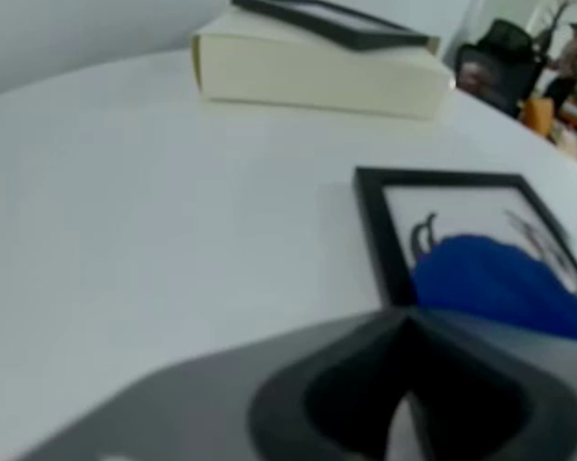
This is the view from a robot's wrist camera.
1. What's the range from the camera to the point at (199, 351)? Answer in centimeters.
Looks like 12.0 cm.
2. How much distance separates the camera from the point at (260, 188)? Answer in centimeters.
It's roughly 18.0 cm from the lens.
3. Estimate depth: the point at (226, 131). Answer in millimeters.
The camera is 220 mm from the point at (226, 131).
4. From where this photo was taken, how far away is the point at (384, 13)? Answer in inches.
Approximately 25.2 in.
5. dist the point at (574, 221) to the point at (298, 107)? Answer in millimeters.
~275 mm
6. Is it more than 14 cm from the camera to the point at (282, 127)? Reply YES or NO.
YES.
